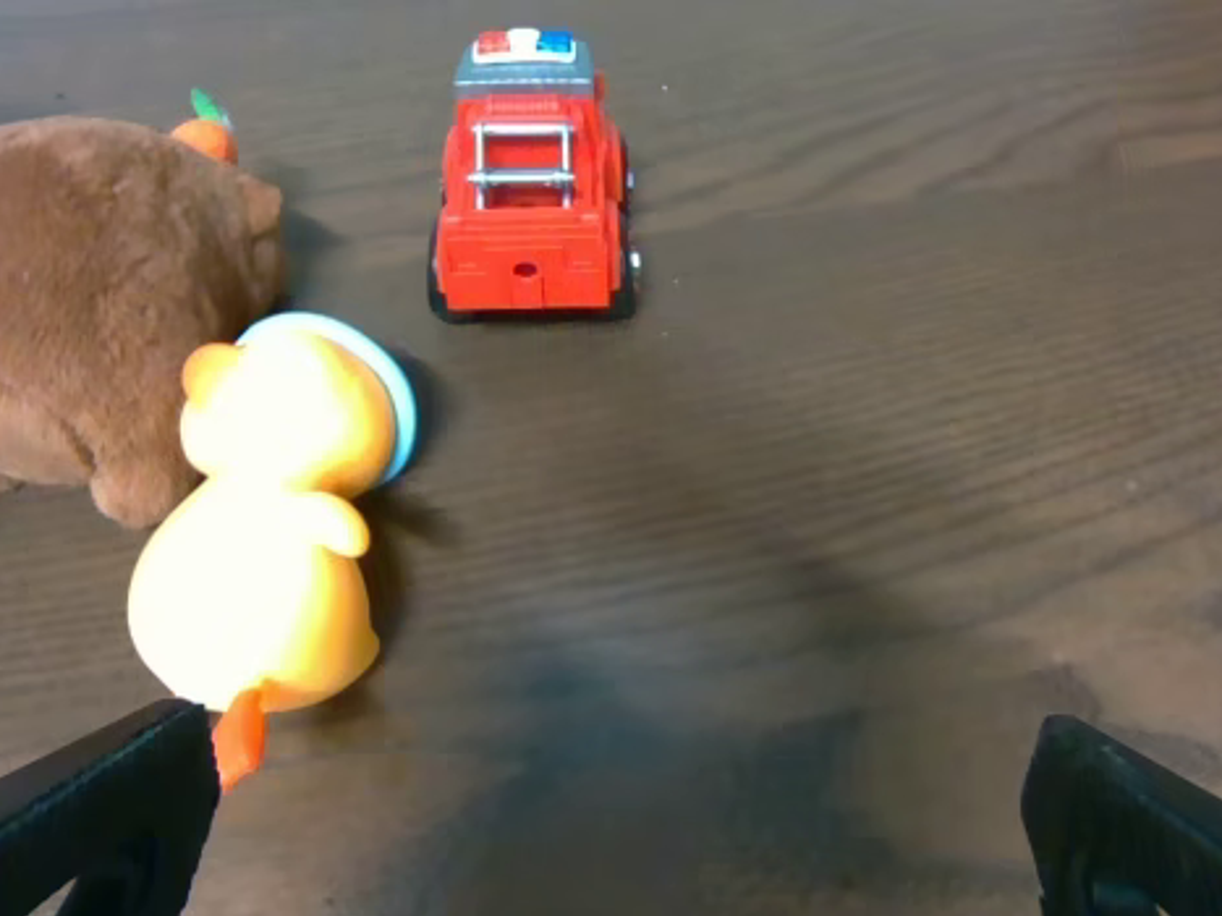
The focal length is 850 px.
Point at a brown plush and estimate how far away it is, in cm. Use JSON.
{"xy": [53, 299], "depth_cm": 19.7}
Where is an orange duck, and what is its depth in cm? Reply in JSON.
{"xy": [270, 535], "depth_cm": 18.6}
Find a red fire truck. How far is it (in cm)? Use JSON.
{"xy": [532, 179], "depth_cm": 23.4}
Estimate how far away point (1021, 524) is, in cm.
23.6
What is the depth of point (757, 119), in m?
0.35
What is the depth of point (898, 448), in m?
0.25
